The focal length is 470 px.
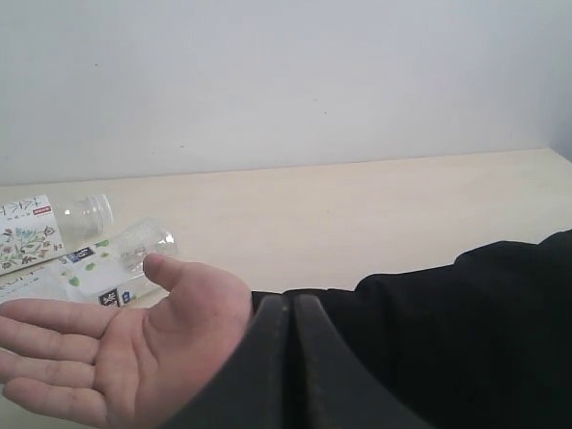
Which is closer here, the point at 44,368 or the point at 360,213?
the point at 44,368

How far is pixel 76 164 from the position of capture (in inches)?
23.25

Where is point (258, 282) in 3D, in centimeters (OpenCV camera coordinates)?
(-2.4, 6.0, 42.0)

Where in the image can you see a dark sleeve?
(482, 334)

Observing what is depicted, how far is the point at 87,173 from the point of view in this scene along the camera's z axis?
0.600m

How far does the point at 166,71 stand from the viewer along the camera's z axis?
538 millimetres

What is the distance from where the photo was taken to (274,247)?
0.468 metres

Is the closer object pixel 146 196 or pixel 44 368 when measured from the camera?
pixel 44 368

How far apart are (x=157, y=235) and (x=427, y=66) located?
376 mm

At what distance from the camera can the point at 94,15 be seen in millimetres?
495

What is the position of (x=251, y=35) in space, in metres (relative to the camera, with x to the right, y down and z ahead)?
(-0.039, -0.200, 0.525)

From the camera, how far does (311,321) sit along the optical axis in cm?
10.1

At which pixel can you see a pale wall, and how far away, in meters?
(289,72), 0.557 meters

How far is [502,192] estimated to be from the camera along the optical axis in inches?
22.11

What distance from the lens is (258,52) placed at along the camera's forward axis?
53.8 cm

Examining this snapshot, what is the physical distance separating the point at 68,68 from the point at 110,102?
0.055 metres

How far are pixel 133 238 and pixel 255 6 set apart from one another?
277mm

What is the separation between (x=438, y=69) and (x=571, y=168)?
0.212m

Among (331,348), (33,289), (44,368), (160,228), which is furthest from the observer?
(160,228)
